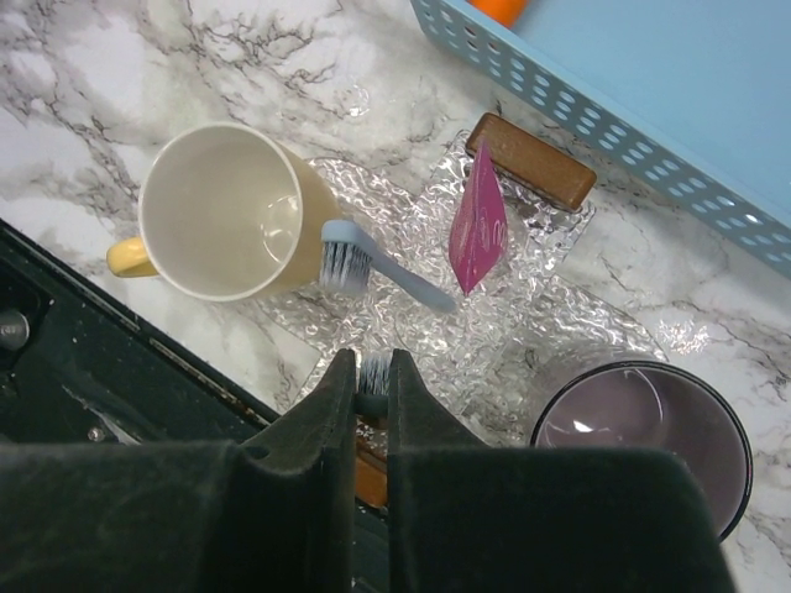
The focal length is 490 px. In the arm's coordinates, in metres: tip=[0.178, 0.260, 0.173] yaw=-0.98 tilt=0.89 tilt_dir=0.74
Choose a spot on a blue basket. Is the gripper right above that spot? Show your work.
Blue basket: pixel (674, 87)
Going straight down, the gripper lands at: (437, 331)
Offset right in the picture ≈ 0.139 m
Offset up in the picture ≈ 0.138 m
Picture right, in the arm's axes = (cos(yaw), sin(yaw)) = (cos(-0.98), sin(-0.98)) = (0.557, -0.830)
Picture up, in the arm's axes = (-sin(yaw), cos(yaw)) = (0.830, 0.557)
Move = offset right * picture right + offset up * picture up = 0.139 * (0.557, -0.830) + 0.138 * (0.830, 0.557) = (0.192, -0.039) m
Goal = tip + move = (0.178, 0.260) + (0.192, -0.039) = (0.370, 0.221) m
Length of the move = sqrt(0.192^2 + (-0.039)^2) = 0.196 m
Lined up (within 0.02 m)? 0.196 >= 0.02, so no
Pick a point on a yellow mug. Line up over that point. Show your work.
Yellow mug: pixel (235, 210)
Going straight down, the gripper lands at: (437, 331)
Offset right in the picture ≈ -0.110 m
Offset up in the picture ≈ 0.074 m
Picture right, in the arm's axes = (cos(yaw), sin(yaw)) = (cos(-0.98), sin(-0.98)) = (0.557, -0.830)
Picture up, in the arm's axes = (-sin(yaw), cos(yaw)) = (0.830, 0.557)
Move = offset right * picture right + offset up * picture up = -0.110 * (0.557, -0.830) + 0.074 * (0.830, 0.557) = (0.000, 0.133) m
Goal = tip + move = (0.178, 0.260) + (0.000, 0.133) = (0.178, 0.393) m
Length of the move = sqrt(0.000^2 + 0.133^2) = 0.133 m
Lined up to begin with (within 0.02 m)? 0.133 >= 0.02, so no
